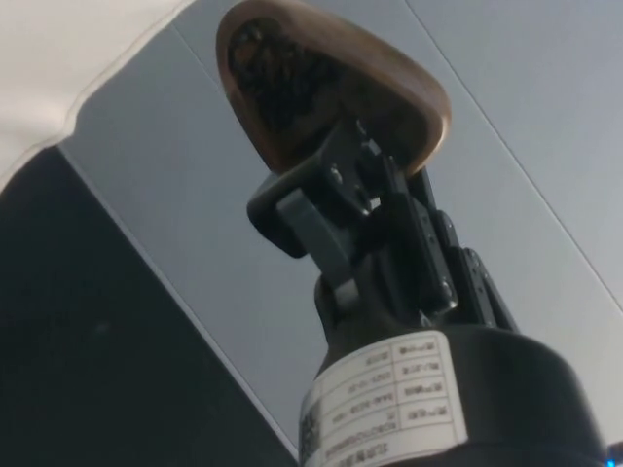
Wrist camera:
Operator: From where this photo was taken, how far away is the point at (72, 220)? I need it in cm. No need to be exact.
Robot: About 131 centimeters
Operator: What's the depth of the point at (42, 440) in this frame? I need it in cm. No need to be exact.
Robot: About 105 centimeters
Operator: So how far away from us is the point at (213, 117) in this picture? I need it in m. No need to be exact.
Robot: About 1.26 meters
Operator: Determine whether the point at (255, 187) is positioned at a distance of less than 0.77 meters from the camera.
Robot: No
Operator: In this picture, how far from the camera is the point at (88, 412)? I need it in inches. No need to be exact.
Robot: About 45 inches
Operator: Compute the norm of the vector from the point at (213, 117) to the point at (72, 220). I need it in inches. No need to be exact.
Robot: About 15 inches
